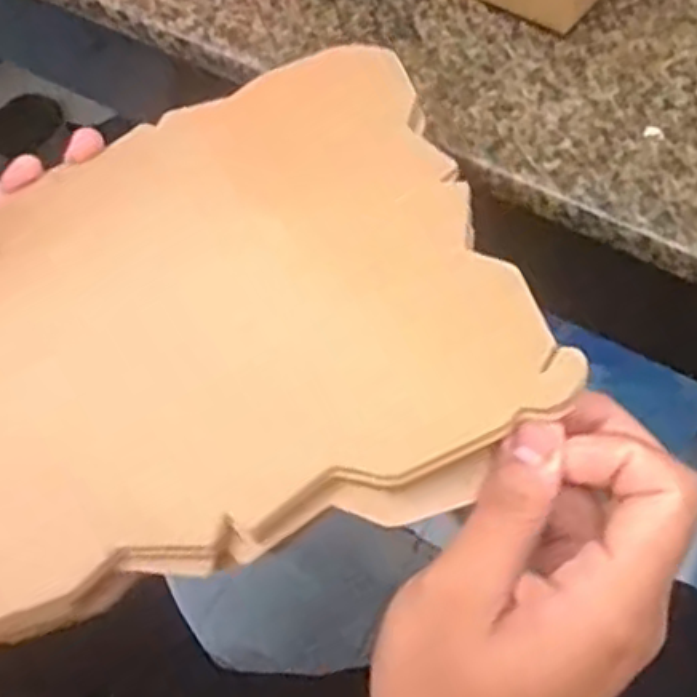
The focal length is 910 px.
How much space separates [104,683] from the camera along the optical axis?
0.455 m

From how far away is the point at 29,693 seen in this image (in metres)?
0.446

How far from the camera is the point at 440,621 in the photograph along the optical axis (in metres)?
0.281

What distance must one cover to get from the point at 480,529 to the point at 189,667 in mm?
237

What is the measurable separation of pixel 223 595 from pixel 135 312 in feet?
0.548

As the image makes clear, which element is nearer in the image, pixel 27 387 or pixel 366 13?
pixel 27 387

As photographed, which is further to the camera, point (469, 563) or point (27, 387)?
point (27, 387)

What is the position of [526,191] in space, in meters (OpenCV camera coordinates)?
(0.094, -0.084, 0.490)

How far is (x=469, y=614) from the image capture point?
0.277m

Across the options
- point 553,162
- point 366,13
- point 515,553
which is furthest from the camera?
point 366,13

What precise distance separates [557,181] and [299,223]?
0.170 meters

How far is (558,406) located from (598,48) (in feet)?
1.045

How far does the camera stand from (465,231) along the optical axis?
0.352m

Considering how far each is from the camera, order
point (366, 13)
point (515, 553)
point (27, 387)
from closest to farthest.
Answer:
1. point (515, 553)
2. point (27, 387)
3. point (366, 13)

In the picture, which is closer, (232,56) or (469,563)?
(469,563)

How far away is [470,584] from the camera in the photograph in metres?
0.282

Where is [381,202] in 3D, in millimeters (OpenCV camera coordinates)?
(13, -60, 374)

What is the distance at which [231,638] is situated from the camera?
46.5 centimetres

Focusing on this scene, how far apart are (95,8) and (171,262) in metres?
0.246

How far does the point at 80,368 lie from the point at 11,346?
38 millimetres

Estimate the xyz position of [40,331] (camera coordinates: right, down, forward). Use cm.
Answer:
(-13.5, -0.7, 39.2)

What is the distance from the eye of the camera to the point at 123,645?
0.463m

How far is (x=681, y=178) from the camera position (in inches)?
19.25
